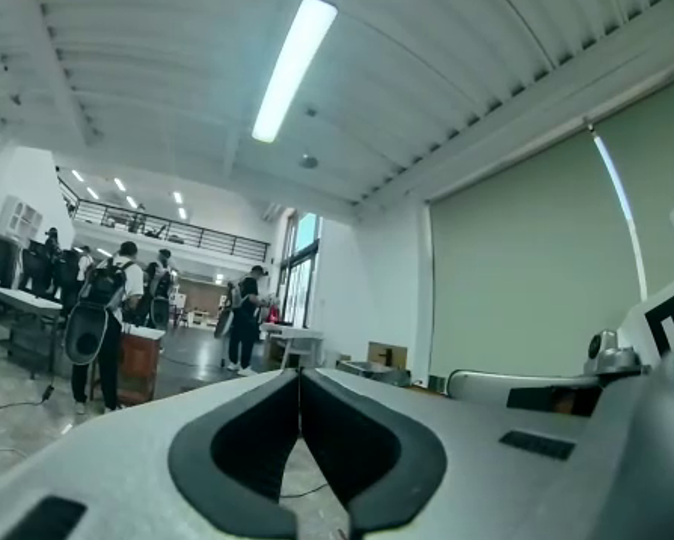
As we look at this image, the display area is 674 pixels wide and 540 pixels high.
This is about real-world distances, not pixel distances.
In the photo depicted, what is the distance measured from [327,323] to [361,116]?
2831mm

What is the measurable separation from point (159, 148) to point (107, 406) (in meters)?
2.85

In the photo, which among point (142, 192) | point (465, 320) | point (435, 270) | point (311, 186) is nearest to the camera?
point (465, 320)

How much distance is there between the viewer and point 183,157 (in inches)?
86.02

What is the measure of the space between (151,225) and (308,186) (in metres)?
3.63

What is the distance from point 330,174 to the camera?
2662 mm

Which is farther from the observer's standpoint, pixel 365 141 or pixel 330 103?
pixel 365 141

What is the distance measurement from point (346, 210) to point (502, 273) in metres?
2.13

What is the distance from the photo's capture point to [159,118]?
160.2 centimetres

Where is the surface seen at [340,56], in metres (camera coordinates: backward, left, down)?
(-1.253, -0.087, -1.484)

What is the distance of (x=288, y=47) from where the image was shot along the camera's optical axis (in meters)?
0.93

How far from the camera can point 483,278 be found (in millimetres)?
1938

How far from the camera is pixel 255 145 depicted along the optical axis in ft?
7.07

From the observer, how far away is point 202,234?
170.31 inches

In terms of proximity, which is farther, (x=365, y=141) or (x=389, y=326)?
(x=389, y=326)

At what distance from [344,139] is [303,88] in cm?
68.0

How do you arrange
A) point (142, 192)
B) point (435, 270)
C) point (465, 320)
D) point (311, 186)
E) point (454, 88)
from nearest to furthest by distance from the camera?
point (454, 88)
point (465, 320)
point (435, 270)
point (311, 186)
point (142, 192)

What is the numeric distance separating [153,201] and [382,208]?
4435 millimetres

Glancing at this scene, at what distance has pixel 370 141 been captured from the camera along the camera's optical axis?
6.889 ft

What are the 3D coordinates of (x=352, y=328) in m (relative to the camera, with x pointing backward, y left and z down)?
(-3.044, -0.210, 0.770)

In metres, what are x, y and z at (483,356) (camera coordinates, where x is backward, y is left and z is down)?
(-1.809, -1.264, 0.736)

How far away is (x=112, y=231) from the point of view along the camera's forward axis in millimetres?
3528

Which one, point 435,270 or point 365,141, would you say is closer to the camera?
point 365,141
